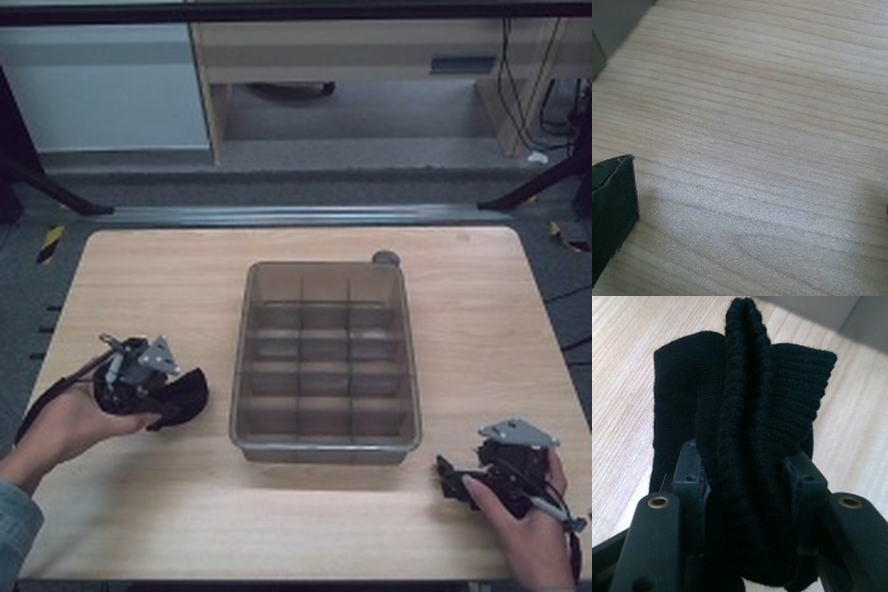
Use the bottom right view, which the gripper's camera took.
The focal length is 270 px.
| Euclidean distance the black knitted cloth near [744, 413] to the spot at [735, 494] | 2.8 cm |
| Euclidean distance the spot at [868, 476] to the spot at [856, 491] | 1.0 cm |
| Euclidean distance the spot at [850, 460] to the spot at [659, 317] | 14.4 cm |
